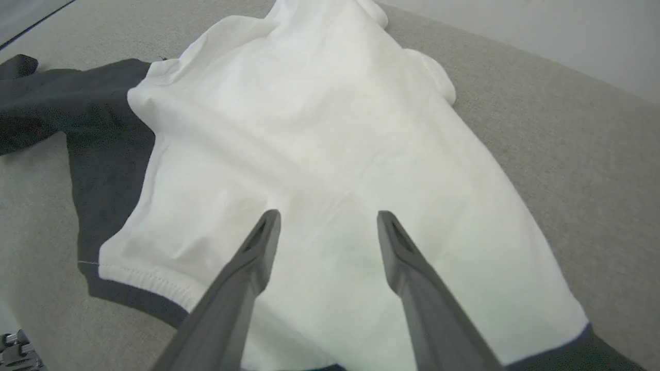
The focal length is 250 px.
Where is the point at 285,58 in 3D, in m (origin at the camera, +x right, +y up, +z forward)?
(-0.036, 0.107, 0.215)

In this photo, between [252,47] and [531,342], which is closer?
[531,342]

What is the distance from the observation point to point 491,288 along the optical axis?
12.5 centimetres

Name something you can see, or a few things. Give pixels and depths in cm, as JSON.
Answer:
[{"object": "garment", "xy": [319, 113], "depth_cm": 18.2}]

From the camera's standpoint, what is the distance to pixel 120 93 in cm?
19.0

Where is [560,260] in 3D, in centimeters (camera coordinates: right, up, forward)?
(14.3, -4.6, 15.0)

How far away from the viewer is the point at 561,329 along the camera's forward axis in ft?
0.379

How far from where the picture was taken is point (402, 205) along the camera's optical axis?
14.7 cm

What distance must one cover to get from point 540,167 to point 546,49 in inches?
11.58

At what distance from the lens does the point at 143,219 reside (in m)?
0.170

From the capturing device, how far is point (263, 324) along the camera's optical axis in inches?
5.21

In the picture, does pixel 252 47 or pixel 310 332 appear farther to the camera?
pixel 252 47

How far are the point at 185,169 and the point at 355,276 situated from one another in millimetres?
140

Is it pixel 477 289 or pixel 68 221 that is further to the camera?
pixel 68 221

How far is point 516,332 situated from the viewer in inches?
4.68

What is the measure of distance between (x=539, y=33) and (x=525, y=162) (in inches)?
11.56

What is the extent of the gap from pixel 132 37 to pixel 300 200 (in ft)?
0.957

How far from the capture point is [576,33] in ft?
1.033
